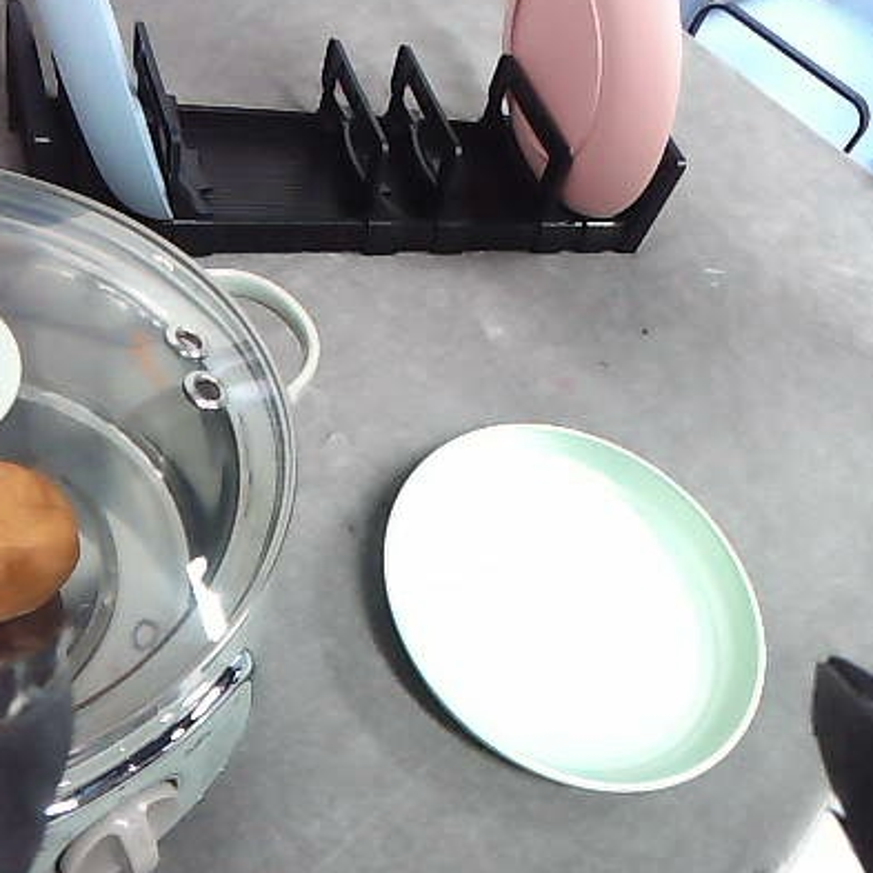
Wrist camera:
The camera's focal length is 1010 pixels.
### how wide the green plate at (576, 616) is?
about 20.7 centimeters

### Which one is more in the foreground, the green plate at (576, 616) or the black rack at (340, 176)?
the green plate

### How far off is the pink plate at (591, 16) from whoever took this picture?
about 59.8 centimeters

